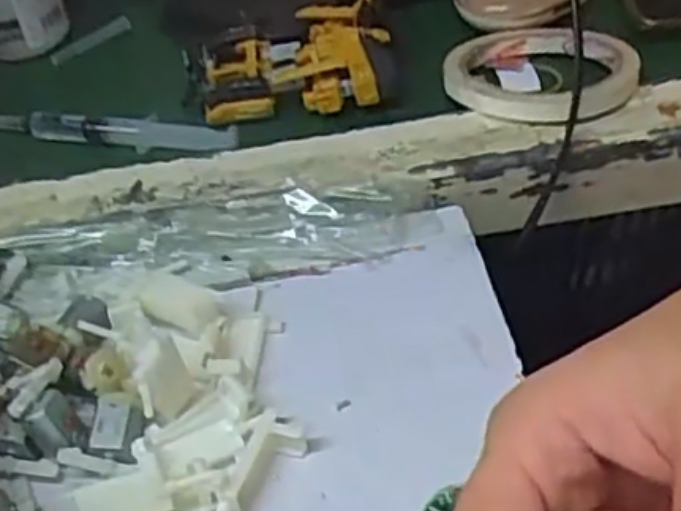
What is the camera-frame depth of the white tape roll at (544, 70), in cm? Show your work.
Edge pixels: (442, 76), (640, 76)
Physical span across the line of sight ~ 10.4 cm
Span in pixels = 640 - 442 = 198 px
Focal length ~ 900 px
Distance from the camera = focal length * physical span / span in pixels = 900 * 10.4 / 198 = 47.3 cm
